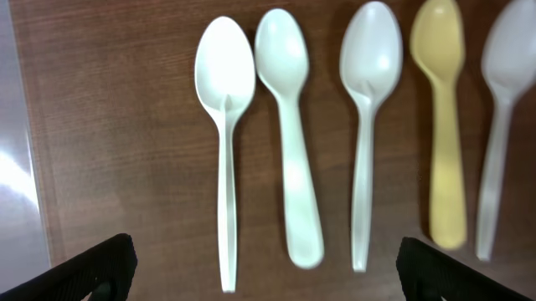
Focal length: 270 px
Relative to the gripper, how far over to the left or right is the yellow plastic spoon seen at column 438, row 51? Use centimeters. Roughly is fine. Leave out the unit. Count right as positive.
=> 11
What's the straight-line gap from fingertip to the white table spoon seen at column 281, row 59? Use centimeters. Roughly is fine. Leave out the unit.
=> 12
Along the direction of approach, how far does the yellow plastic spoon seen at column 438, row 51 lie ahead of the tips? Use centimeters. Roughly is fine. Leave out the unit.
=> 11
Gripper-frame vertical error to the yellow plastic spoon seen at column 438, row 51? Use centimeters. Roughly is fine. Leave out the unit. Count down as positive.
=> -6
